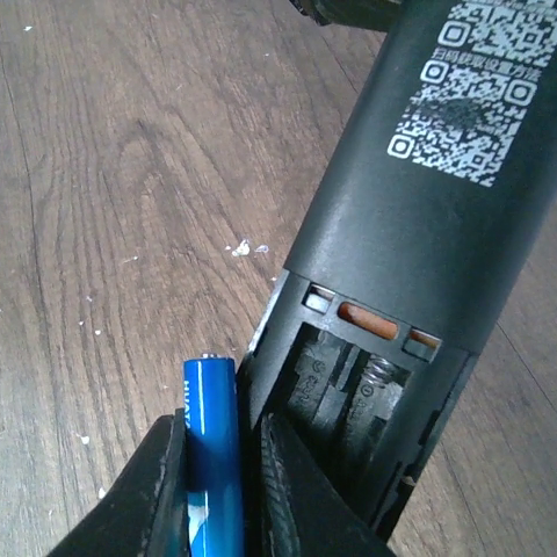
end effector lateral offset to the blue battery (inches; use signs: + is right): -0.2
vertical gripper jog to the blue battery in wrist frame (inches; positive means down): -0.6
the blue battery observed depth (inches): 3.3
